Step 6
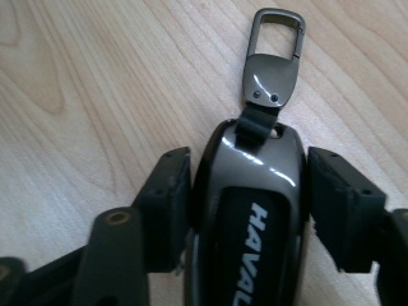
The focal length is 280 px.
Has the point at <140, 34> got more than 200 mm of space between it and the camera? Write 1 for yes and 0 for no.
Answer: 0
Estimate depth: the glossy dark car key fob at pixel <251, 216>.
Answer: About 79 mm
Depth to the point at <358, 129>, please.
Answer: About 107 mm
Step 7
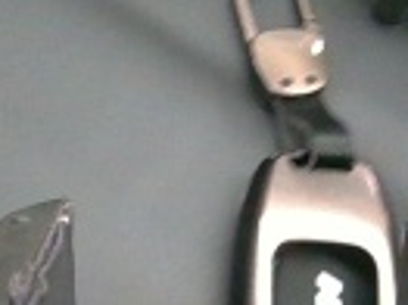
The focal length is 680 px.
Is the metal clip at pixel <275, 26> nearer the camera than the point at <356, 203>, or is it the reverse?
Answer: The point at <356, 203>
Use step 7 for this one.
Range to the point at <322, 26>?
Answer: About 205 mm
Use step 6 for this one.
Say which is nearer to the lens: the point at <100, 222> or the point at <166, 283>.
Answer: The point at <100, 222>
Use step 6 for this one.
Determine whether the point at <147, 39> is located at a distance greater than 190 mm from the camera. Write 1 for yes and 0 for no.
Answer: 0
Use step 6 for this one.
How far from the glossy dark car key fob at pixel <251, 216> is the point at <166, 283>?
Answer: About 50 mm
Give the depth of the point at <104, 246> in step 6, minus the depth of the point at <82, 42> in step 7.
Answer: -139 mm
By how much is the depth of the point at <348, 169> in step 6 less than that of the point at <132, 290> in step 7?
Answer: 93 mm
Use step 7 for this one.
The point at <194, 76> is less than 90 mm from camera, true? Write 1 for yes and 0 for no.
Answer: 0
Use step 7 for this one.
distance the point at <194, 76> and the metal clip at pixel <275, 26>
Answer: About 29 mm
